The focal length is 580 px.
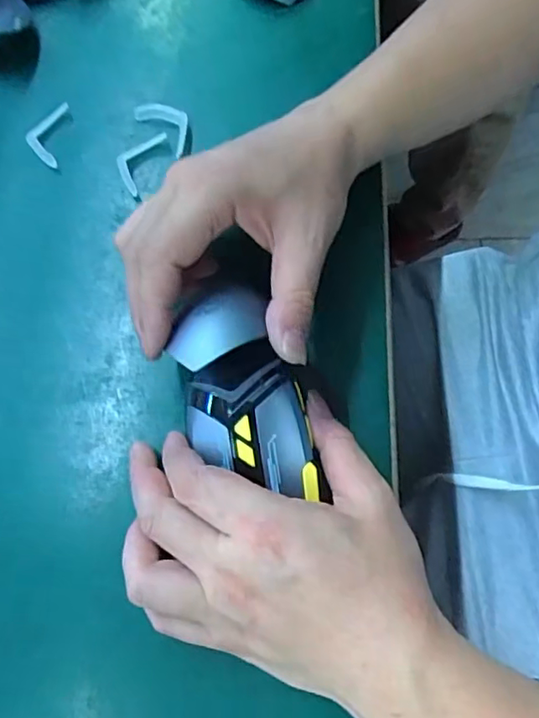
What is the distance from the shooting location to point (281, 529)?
0.244 metres

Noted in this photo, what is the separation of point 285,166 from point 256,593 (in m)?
0.196

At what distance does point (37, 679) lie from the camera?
0.289 metres

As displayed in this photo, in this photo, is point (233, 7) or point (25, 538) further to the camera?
point (233, 7)

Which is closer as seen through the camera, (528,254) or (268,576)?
(268,576)

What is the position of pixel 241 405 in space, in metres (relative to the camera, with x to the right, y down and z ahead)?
(-0.013, 0.023, 0.281)

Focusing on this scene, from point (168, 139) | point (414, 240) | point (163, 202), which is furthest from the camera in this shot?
point (414, 240)

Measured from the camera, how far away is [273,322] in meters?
0.275

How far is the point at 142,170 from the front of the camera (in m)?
0.373

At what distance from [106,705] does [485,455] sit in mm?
297

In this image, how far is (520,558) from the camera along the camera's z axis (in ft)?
1.330

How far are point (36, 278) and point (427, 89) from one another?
254mm

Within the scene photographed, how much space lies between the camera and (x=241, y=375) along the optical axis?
0.293 m

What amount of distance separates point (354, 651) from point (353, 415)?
0.381 ft

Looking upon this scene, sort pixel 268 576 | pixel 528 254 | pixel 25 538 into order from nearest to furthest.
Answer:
pixel 268 576
pixel 25 538
pixel 528 254

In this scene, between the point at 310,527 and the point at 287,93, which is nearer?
the point at 310,527

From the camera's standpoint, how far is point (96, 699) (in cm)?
28.2

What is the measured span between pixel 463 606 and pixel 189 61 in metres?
0.430

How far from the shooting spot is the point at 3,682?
11.47 inches

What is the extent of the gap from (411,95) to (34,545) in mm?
317

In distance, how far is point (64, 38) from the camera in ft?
1.401

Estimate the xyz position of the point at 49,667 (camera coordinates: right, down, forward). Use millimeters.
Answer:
(-110, 154, 290)

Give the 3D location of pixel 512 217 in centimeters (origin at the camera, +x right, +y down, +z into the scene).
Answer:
(46.0, -26.8, 109.7)
